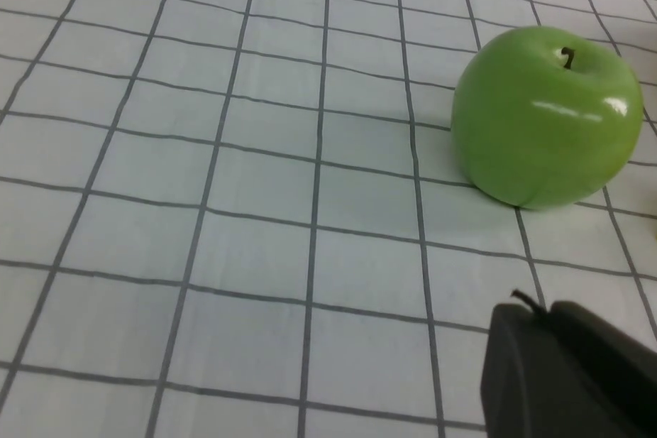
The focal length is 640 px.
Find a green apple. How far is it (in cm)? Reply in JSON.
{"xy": [546, 117], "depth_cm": 26.1}
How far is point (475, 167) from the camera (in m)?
0.293
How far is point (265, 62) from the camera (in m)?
0.353
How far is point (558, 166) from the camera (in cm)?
26.9
